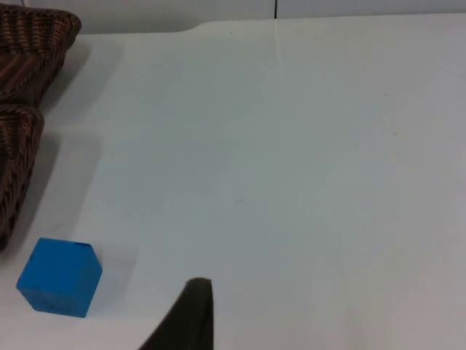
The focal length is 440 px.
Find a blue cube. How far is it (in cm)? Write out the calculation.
Position in the image: (60, 276)
Edge pixels: (23, 271), (98, 283)
Size in pixels = √((98 − 23)² + (283 − 271)²) = 76 px
Actual size ≈ 6.6 cm
Depth = focal length × actual size / size in pixels = 440 × 6.6 / 76 = 38.2 cm
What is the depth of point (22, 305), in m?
0.417
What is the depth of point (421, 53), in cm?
65.5
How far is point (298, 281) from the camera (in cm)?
42.5
